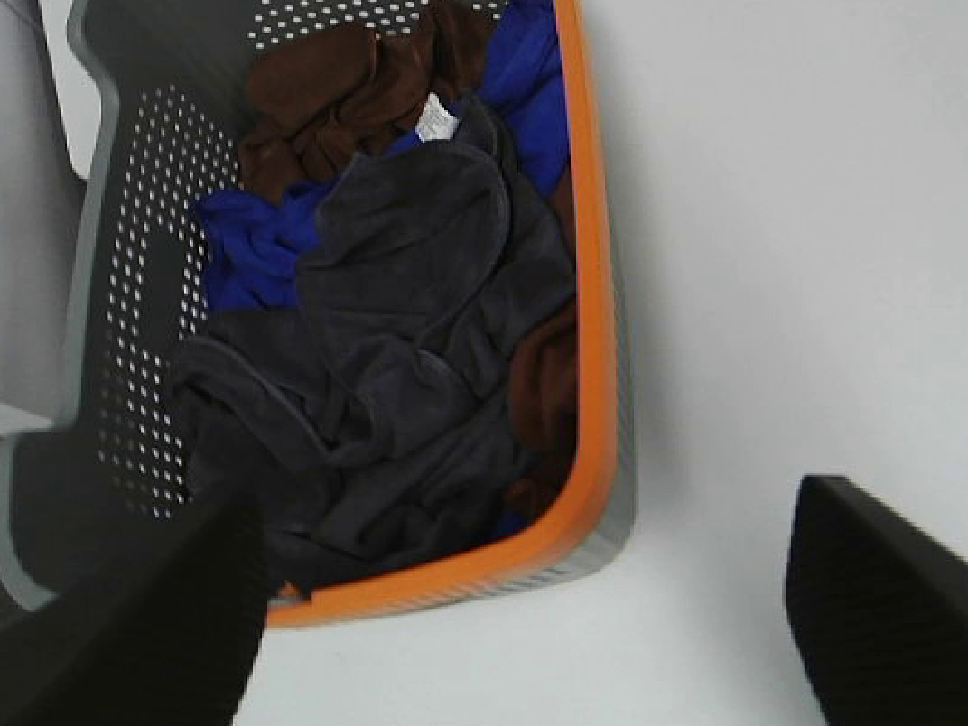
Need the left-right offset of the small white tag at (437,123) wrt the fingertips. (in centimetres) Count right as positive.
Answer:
-4
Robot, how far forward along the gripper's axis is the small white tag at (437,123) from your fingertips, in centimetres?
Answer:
42
